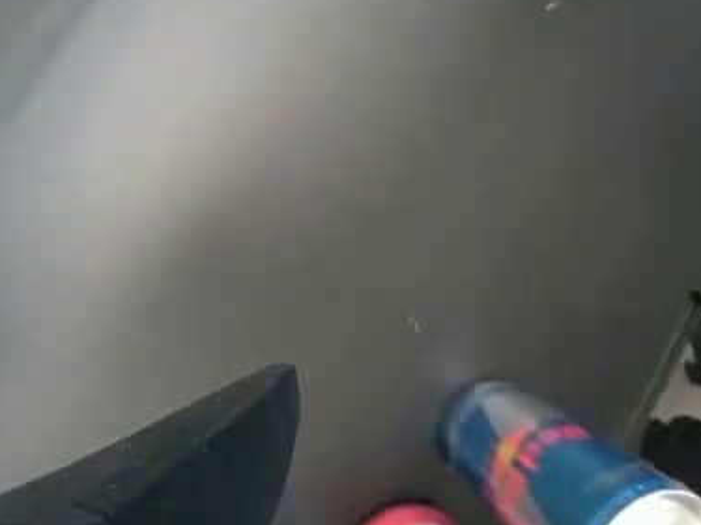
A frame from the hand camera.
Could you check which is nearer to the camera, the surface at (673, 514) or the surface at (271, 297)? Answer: the surface at (673, 514)
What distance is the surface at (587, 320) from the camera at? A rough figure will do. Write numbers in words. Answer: thirty-one centimetres
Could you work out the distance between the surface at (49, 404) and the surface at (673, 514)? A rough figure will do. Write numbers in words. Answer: twenty-four centimetres
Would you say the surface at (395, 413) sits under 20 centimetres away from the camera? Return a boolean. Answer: false
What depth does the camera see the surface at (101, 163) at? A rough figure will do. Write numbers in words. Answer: twenty-six centimetres
